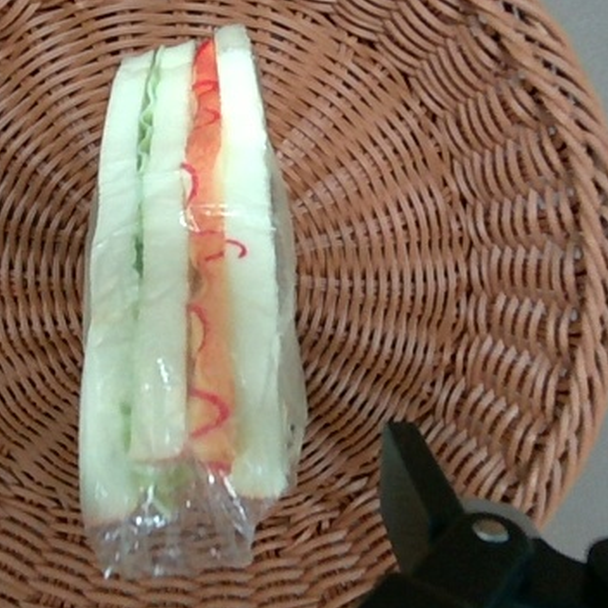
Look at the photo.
Q1. How far must the arm move sideways so the gripper is aligned with the basket at (460, 140)?
A: right: 9.3 centimetres B: left: 9.3 centimetres
A1. A

Q2. Distance from the end of the fingers to the sandwich at (192, 296), please.
A: 3.4 centimetres B: 2.1 centimetres C: 1.3 centimetres
A2. A

Q3. Measured only along the gripper's pointing direction, how far away from the fingertips is the basket at (460, 140)?
A: 9.3 centimetres B: 14.1 centimetres
A3. A

Q4. Where is the basket at (460, 140) vertically relative to where my hand is pointing, in the wrist camera image?
A: down: 6.6 centimetres B: up: 6.6 centimetres
A4. B

